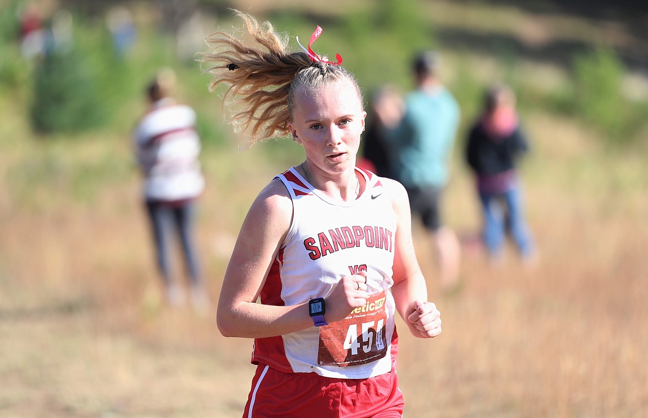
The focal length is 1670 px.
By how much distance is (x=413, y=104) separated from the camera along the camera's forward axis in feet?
47.6

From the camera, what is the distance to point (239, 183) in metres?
27.9

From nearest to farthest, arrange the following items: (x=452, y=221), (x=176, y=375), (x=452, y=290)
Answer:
(x=176, y=375) → (x=452, y=290) → (x=452, y=221)

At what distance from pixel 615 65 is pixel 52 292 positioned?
114ft

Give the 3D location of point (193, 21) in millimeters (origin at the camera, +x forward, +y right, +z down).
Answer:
(64678, -5046, -7242)

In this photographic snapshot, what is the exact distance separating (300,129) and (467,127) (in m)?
39.3

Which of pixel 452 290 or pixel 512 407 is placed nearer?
pixel 512 407

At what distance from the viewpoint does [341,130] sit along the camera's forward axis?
5140 millimetres

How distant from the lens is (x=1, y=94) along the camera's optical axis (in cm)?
3281

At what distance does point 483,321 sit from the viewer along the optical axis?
12.0m

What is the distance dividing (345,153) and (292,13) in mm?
70033

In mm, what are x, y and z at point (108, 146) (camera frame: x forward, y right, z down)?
(32528, -4197, -1225)

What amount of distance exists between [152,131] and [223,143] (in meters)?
24.4

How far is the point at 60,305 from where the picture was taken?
1470cm

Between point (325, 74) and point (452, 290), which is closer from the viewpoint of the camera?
point (325, 74)

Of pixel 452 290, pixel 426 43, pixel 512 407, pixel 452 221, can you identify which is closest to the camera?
pixel 512 407

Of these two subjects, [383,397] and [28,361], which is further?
[28,361]

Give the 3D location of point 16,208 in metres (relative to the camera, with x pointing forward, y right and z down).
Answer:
(20.05, -3.69, -0.01)

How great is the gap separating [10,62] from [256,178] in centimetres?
581

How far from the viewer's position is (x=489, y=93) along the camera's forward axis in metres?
17.1

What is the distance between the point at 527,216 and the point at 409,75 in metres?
22.2

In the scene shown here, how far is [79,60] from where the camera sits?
33901 mm

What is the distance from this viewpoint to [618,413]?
892 centimetres
